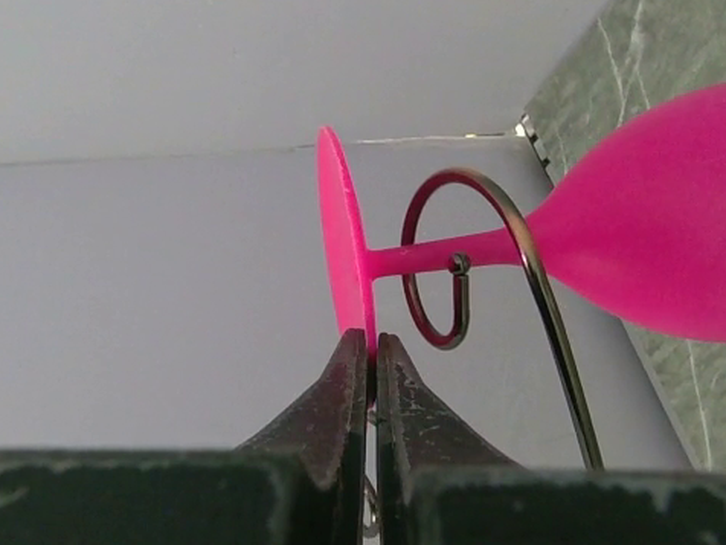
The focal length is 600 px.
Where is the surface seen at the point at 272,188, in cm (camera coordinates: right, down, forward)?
(-7.5, -6.9, 49.6)

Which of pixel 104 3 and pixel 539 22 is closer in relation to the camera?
pixel 104 3

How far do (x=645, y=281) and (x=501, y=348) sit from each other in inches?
13.52

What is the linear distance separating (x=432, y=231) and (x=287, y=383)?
197 millimetres

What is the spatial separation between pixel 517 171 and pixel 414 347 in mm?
245

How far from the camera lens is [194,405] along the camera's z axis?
0.394 m

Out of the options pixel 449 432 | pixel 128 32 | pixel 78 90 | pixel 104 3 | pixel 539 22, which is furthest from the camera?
pixel 539 22

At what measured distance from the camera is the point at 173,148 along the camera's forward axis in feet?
1.558

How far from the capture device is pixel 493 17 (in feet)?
1.523

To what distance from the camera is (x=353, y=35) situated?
0.436 m

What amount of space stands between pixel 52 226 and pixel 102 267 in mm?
46

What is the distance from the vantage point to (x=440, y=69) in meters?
0.503

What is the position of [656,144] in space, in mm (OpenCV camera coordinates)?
(78, -34, 156)

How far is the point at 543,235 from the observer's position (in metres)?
0.167

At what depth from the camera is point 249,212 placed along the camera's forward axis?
1.565ft

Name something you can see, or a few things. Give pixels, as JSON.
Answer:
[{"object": "wire rack", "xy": [502, 194]}, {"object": "pink wine glass", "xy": [717, 222]}]

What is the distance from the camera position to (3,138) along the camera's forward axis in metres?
0.411

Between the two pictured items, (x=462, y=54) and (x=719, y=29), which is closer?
(x=719, y=29)
